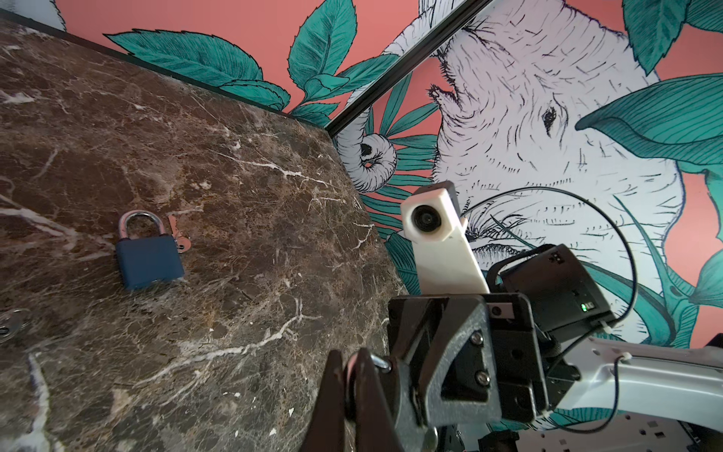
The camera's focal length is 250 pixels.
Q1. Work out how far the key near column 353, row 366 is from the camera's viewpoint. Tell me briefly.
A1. The key near column 353, row 366 appears at a camera distance of 8.2 centimetres.

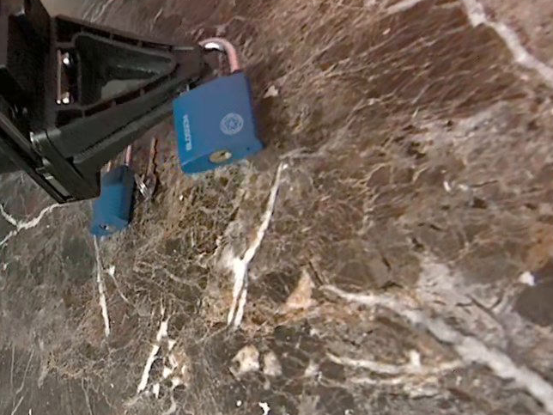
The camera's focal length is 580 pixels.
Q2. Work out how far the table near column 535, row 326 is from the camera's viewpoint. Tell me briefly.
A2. The table near column 535, row 326 appears at a camera distance of 17.8 centimetres.

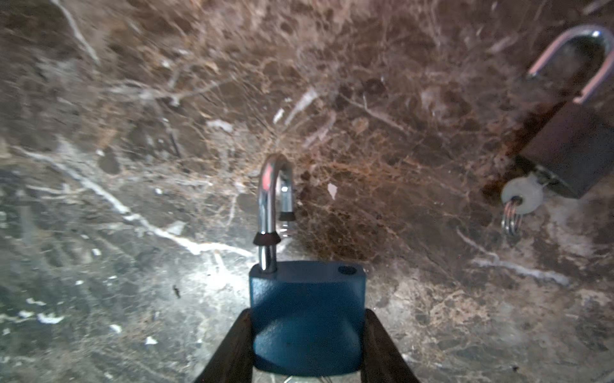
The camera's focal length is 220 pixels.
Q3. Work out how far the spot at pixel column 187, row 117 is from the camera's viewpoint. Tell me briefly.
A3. The spot at pixel column 187, row 117 appears at a camera distance of 12.9 centimetres.

